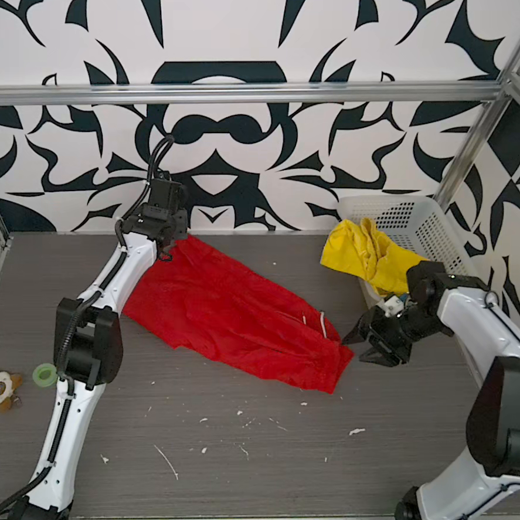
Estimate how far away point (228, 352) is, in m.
0.979
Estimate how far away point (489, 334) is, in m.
0.555
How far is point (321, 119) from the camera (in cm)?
103.7
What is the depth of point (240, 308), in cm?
102.4
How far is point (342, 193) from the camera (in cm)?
120.3
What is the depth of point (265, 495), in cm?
81.4
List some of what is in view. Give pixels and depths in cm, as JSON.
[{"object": "aluminium frame crossbar", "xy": [490, 93], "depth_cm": 96.0}]
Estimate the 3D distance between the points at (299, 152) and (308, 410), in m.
0.619
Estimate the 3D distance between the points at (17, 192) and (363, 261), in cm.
88.9
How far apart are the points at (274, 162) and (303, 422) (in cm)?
62.9
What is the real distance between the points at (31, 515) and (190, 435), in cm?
32.8
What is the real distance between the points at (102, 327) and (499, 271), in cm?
88.3
